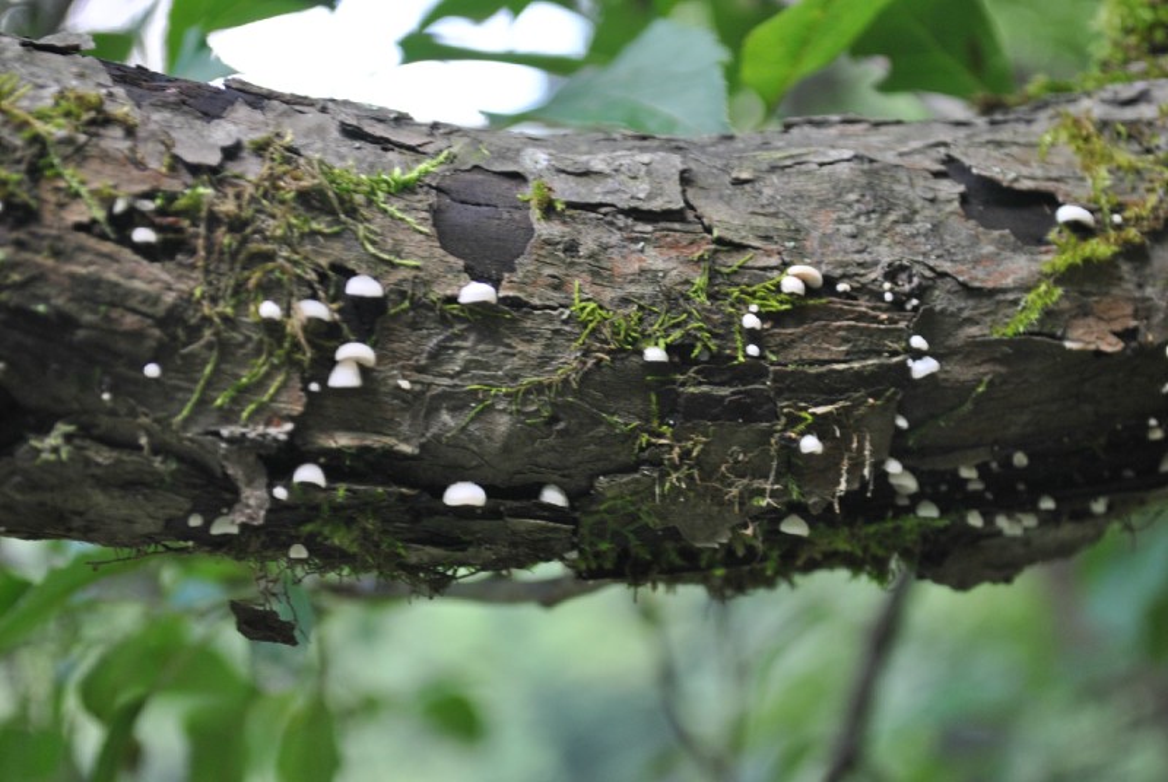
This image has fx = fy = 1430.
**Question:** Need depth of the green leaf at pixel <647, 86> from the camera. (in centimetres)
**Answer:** approximately 36.8 cm

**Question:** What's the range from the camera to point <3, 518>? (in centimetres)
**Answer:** approximately 27.3 cm

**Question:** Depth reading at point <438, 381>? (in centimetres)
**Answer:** approximately 28.1 cm

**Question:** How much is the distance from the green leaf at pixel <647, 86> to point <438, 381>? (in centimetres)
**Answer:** approximately 12.4 cm

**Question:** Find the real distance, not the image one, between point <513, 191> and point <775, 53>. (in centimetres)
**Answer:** approximately 13.5 cm

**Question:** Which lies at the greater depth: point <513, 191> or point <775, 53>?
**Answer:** point <775, 53>

